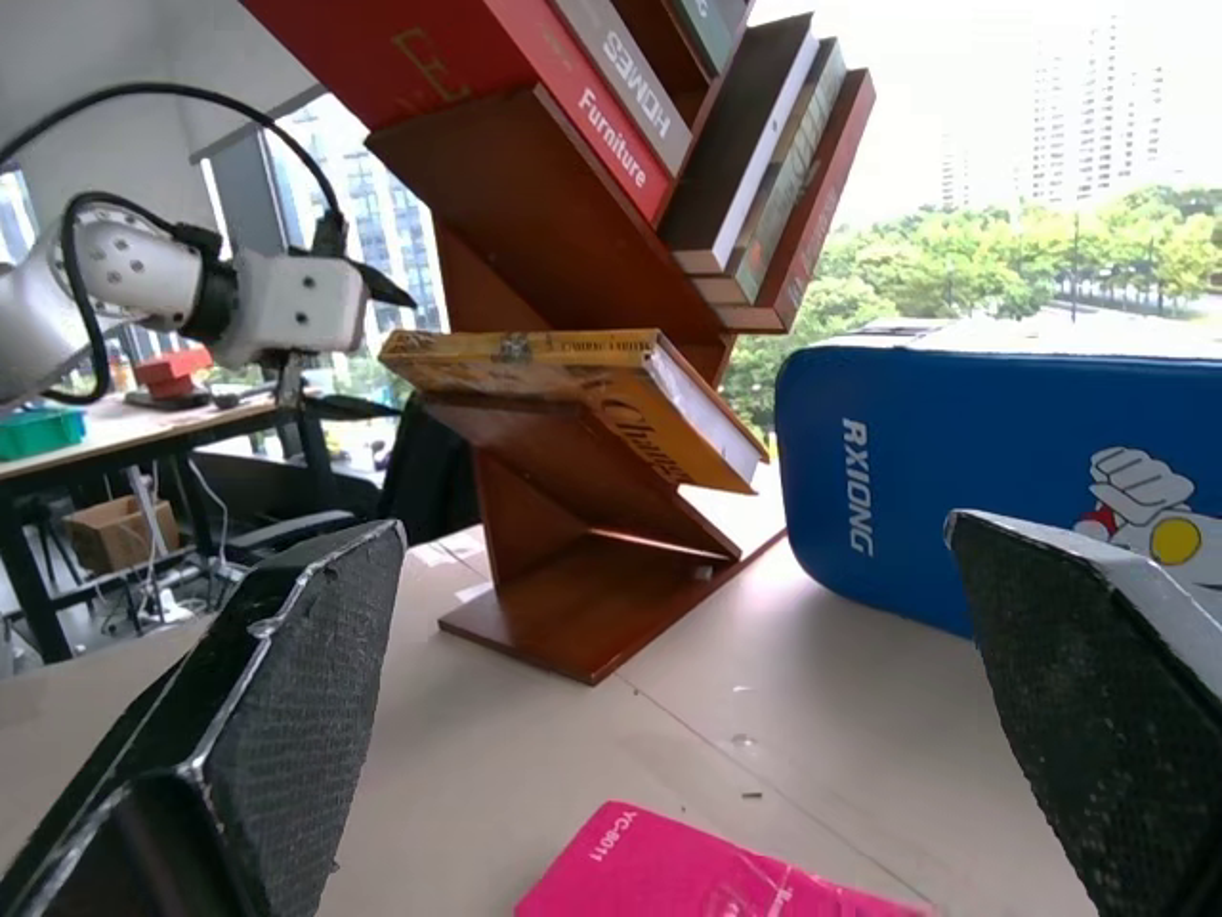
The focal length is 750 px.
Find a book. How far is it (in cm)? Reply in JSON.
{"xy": [556, 362], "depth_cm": 36.2}
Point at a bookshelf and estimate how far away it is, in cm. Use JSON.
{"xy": [571, 575], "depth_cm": 55.3}
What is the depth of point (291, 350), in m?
0.459
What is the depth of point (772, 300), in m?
0.462
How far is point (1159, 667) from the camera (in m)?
0.062
